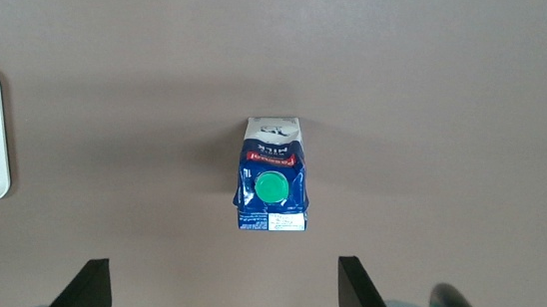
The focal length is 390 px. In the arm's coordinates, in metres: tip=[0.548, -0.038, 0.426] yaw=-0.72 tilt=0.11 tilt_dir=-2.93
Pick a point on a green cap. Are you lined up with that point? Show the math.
Green cap: pixel (271, 186)
Where the gripper would land: (258, 105)
Offset right in the picture: about 0.019 m
Offset up in the picture: about -0.051 m
Picture right, in the arm's axes = (cos(yaw), sin(yaw)) = (cos(-0.72), sin(-0.72)) = (0.752, -0.659)
Picture up, in the arm's axes = (-sin(yaw), cos(yaw)) = (0.659, 0.752)
Move = offset right * picture right + offset up * picture up = 0.019 * (0.752, -0.659) + (-0.051) * (0.659, 0.752) = (-0.019, -0.051) m
Goal = tip + move = (0.548, -0.038) + (-0.019, -0.051) = (0.529, -0.089) m
Length of the move = sqrt((-0.019)^2 + (-0.051)^2) = 0.054 m
Lined up (within 0.02 m)? 0.054 >= 0.02, so no
